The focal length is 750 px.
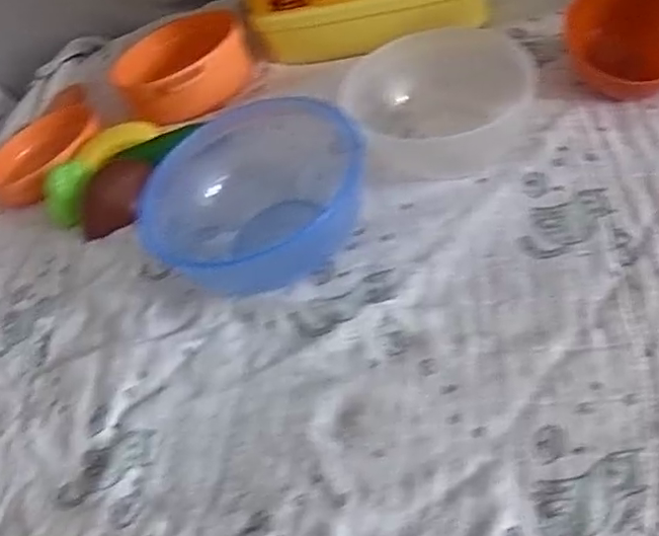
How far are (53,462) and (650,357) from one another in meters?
0.25

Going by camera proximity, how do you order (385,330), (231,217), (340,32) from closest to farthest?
1. (385,330)
2. (231,217)
3. (340,32)

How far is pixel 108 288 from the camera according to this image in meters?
0.38

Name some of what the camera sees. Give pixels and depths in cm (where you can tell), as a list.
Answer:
- clear bowl (437, 96)
- blue bowl (249, 193): 38.1 cm

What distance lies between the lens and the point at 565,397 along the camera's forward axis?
256 mm

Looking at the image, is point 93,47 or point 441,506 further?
point 93,47

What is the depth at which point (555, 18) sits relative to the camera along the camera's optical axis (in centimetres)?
41.9

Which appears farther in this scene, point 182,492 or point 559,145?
point 559,145

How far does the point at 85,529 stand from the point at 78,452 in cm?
4.1

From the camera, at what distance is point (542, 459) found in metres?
0.24

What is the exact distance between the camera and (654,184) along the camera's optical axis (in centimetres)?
31.4

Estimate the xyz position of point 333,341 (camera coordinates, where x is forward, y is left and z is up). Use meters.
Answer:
(0.307, -0.002, -0.030)

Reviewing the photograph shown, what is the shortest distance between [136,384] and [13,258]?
0.560 feet

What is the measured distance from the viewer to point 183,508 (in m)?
0.27

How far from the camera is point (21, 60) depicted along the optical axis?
2.258ft

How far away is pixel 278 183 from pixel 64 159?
0.16 m

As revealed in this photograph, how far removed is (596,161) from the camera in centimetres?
33.4

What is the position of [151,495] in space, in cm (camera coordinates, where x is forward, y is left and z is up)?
(28.3, 7.1, -8.9)
